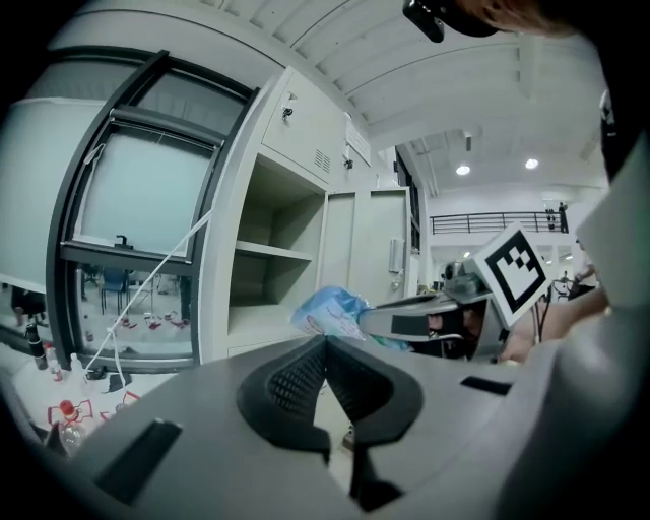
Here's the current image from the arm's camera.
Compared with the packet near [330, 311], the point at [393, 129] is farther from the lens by 45.3 inches.
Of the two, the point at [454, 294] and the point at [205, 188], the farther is the point at [205, 188].
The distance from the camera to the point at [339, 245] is 17.8 inches.
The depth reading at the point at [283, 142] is 14.0 inches.
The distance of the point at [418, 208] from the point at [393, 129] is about 205.3 inches.
